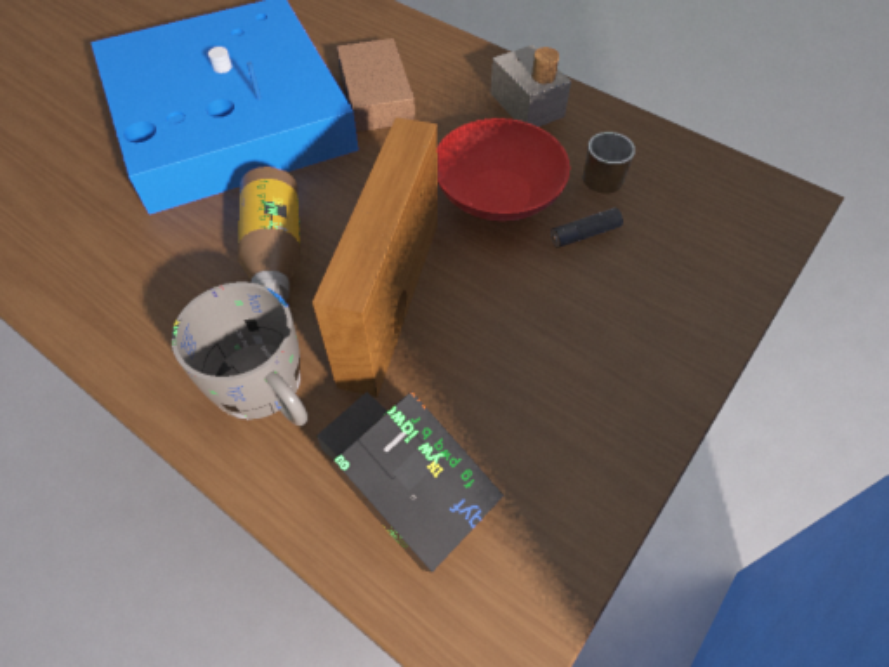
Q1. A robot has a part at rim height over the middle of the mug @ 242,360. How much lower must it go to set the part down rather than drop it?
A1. 70 mm

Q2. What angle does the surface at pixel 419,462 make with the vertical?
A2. 67°

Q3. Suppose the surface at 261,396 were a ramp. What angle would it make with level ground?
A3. 84°

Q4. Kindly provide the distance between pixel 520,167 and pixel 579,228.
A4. 101 mm

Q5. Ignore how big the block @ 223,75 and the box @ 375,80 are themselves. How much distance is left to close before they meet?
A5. 7 mm

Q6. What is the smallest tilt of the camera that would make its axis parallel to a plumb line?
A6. 33°

